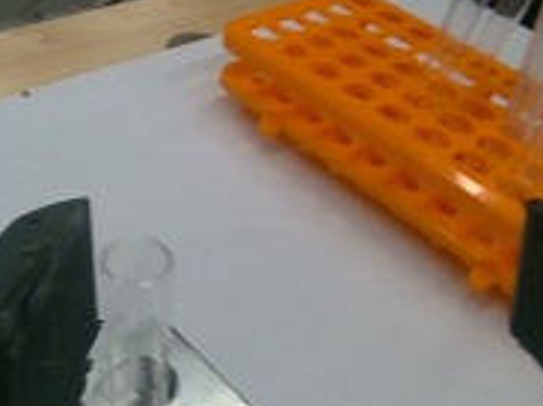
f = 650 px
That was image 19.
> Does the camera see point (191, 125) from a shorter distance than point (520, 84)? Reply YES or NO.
NO
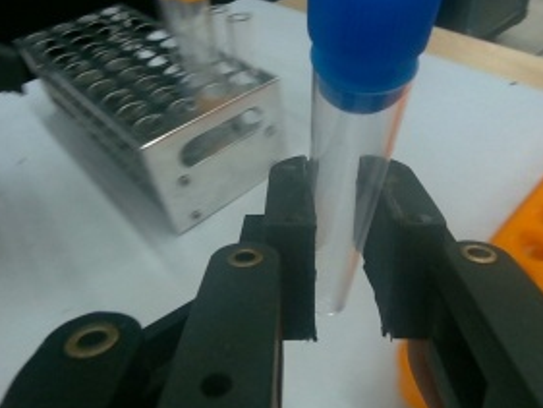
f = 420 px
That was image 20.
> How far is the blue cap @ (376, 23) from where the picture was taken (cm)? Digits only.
5
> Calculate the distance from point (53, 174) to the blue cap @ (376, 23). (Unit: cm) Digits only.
36
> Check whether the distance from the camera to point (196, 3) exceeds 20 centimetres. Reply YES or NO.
YES
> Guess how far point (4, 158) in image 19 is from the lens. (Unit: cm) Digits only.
31
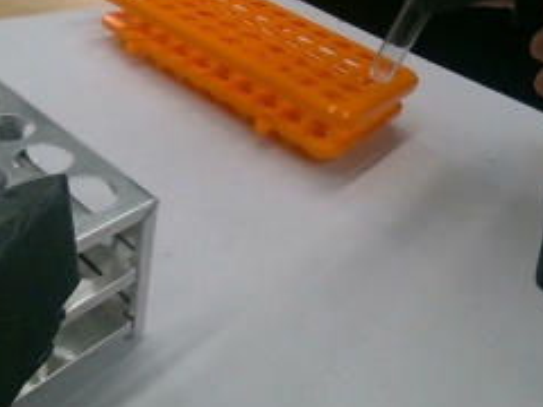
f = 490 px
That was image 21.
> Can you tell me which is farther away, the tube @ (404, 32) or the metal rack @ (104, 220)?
tube
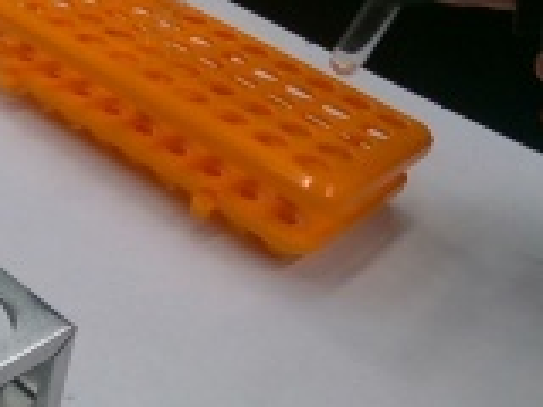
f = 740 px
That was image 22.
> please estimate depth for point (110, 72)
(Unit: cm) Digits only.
36
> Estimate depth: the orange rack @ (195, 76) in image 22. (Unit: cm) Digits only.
38
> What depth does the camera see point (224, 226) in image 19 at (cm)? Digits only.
31
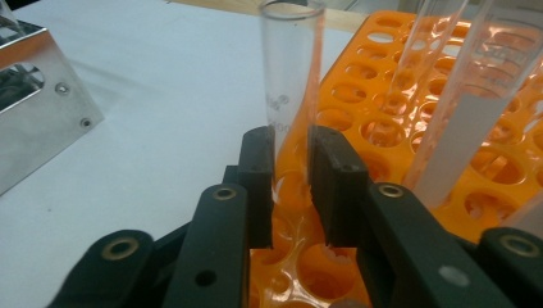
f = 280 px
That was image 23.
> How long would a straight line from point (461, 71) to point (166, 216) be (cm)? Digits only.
15
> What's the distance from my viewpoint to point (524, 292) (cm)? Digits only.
5
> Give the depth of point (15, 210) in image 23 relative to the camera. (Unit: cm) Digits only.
17
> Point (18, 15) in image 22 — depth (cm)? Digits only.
38
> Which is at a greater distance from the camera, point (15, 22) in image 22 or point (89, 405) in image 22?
point (15, 22) in image 22
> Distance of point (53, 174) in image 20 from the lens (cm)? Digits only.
36
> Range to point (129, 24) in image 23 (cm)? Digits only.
34
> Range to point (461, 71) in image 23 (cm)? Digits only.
7
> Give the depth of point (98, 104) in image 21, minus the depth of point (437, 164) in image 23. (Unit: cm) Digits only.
24
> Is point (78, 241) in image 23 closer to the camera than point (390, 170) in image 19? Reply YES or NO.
YES
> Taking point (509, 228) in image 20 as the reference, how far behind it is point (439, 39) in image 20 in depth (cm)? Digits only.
29
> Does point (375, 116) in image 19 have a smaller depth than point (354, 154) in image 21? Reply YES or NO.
YES
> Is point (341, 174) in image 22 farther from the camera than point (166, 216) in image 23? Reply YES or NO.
YES
